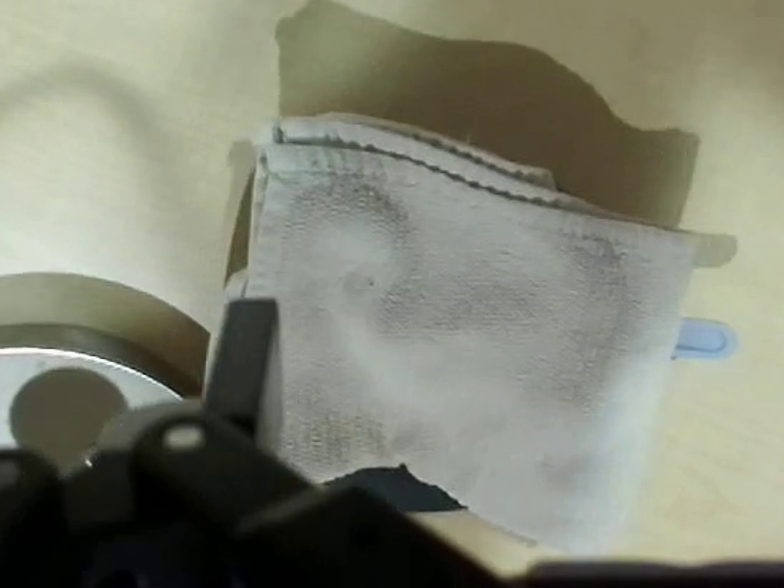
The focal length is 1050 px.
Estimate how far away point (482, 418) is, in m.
0.480
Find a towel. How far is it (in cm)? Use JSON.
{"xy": [477, 296], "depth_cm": 45.3}
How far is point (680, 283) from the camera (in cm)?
46.5
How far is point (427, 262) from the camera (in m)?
0.451
